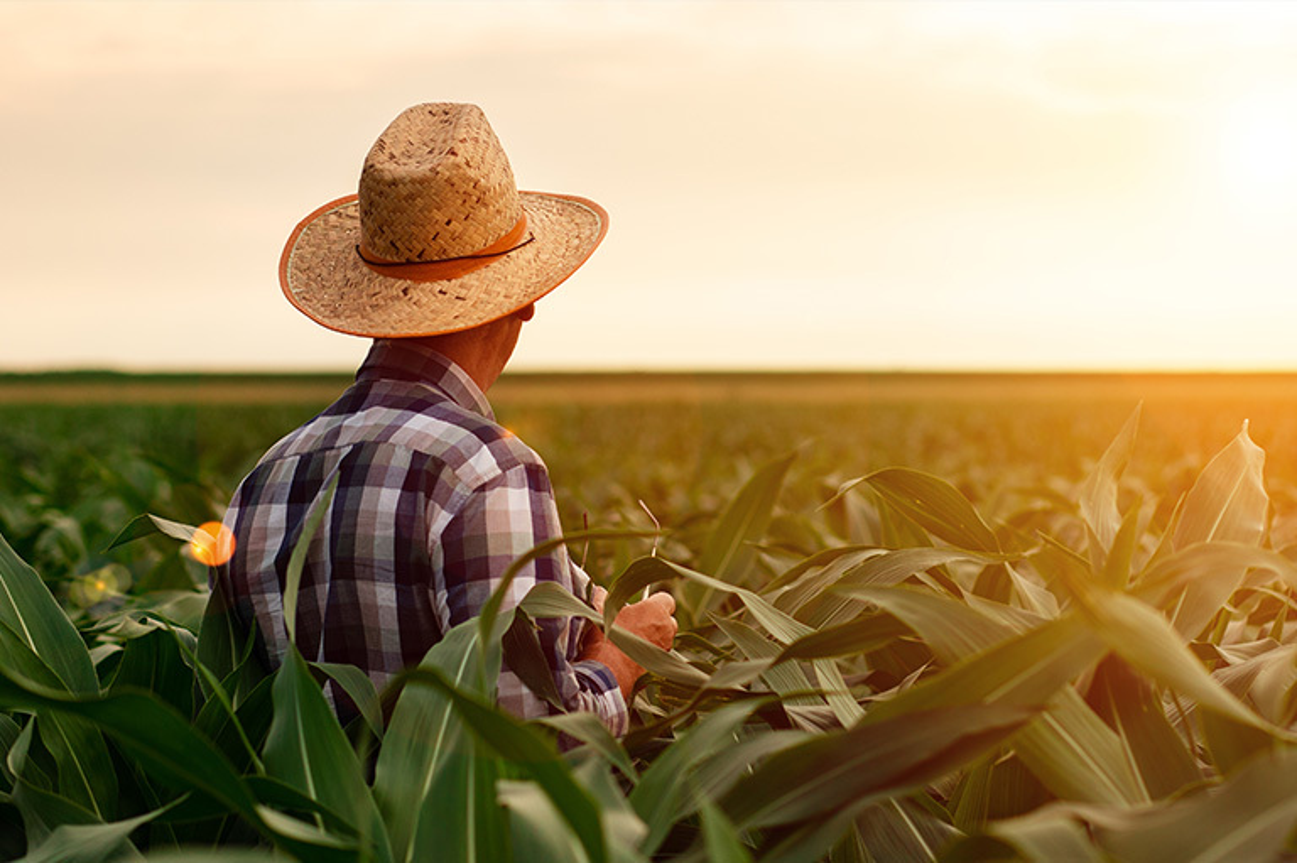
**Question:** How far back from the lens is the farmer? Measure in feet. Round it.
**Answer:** 5 feet.

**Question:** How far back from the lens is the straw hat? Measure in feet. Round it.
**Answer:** 6 feet.

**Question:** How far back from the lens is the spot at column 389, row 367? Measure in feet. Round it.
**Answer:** 5 feet.

